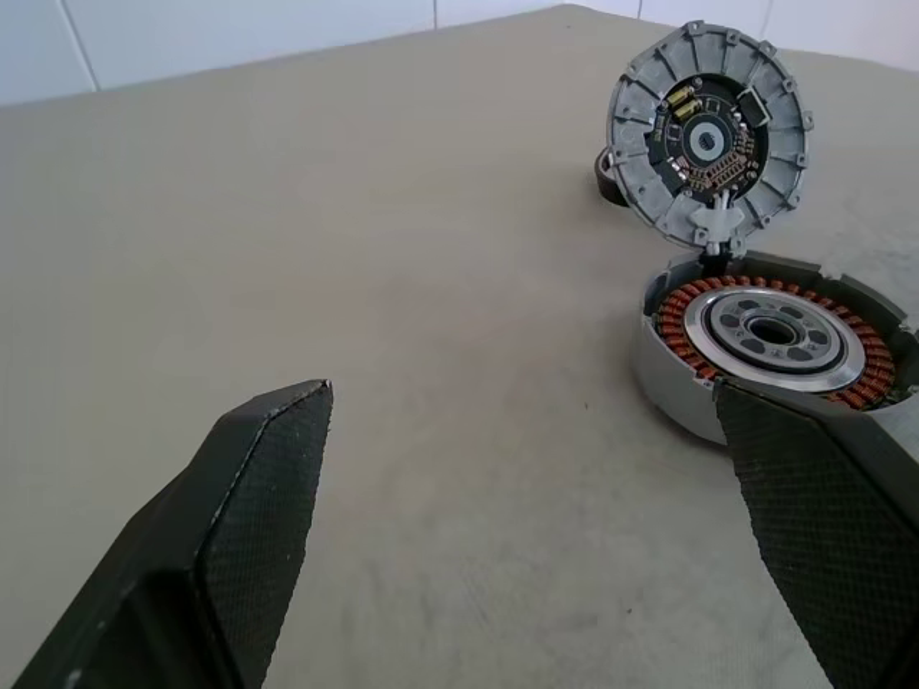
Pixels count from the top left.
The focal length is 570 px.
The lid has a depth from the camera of 23.2 centimetres.
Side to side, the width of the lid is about 8.5 centimetres.
